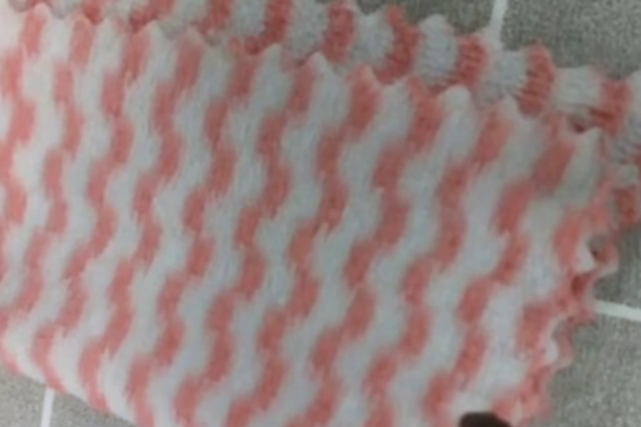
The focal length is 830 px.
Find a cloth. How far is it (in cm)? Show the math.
Position in the image: (294, 231)
Edges: (122, 417), (314, 0)
Span in pixels = √((314 − 122)² + (417 − 0)²) = 459 px
Actual span ≈ 10.6 cm
Depth = focal length × actual span / span in pixels = 830 × 10.6 / 459 = 19.2 cm
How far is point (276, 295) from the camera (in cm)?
19.0
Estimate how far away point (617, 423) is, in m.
0.171
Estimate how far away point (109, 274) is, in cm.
20.8
